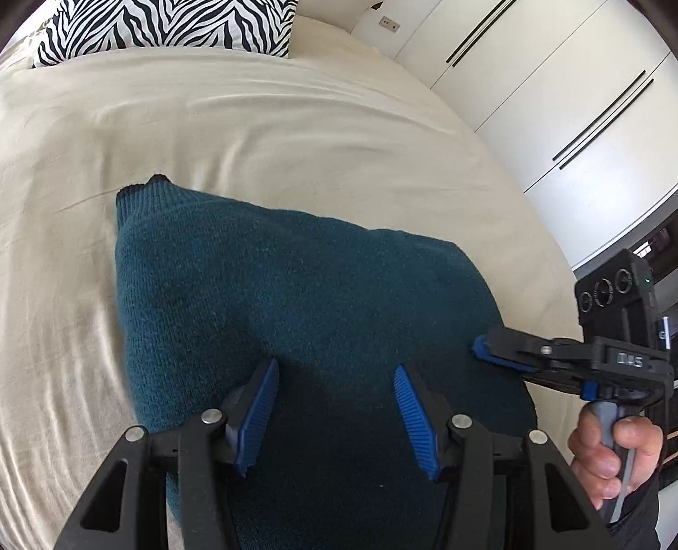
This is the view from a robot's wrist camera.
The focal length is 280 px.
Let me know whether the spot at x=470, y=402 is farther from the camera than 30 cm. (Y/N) N.
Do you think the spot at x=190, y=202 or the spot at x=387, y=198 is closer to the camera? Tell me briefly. The spot at x=190, y=202 is nearer.
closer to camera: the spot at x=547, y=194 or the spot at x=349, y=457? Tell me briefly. The spot at x=349, y=457 is nearer.
